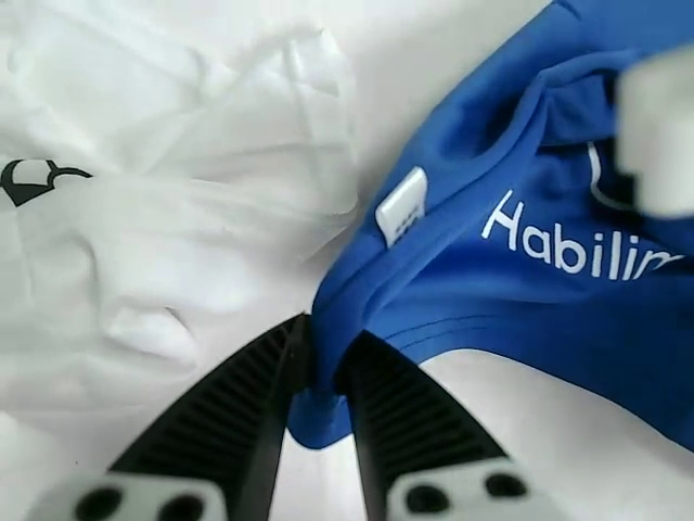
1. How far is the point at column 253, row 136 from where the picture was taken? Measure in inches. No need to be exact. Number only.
9
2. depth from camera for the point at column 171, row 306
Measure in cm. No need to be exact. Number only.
22
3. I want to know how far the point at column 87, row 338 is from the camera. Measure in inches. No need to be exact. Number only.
9
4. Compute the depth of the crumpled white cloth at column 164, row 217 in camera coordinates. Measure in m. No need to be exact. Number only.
0.21
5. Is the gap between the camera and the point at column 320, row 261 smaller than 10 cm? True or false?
false
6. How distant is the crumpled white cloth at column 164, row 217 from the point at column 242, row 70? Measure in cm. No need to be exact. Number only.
8
